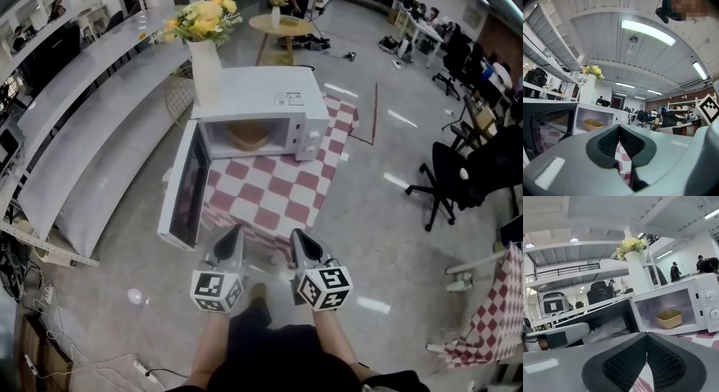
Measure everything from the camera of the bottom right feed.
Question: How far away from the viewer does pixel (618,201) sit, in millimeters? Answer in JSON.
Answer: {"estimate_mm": 1708}

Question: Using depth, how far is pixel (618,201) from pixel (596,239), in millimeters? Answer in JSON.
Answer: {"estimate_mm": 1487}

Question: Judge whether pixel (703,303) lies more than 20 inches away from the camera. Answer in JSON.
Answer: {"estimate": false}

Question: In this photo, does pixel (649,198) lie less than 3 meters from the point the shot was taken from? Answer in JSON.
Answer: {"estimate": true}

